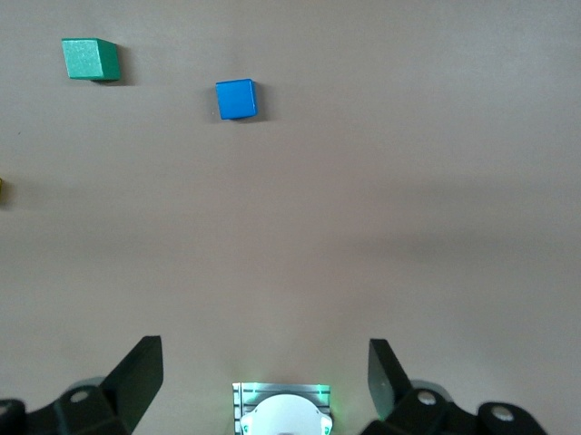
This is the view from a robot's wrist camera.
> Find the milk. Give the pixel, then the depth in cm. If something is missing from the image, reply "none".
none
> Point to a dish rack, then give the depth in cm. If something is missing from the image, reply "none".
none
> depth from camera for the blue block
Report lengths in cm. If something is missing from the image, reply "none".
44.6
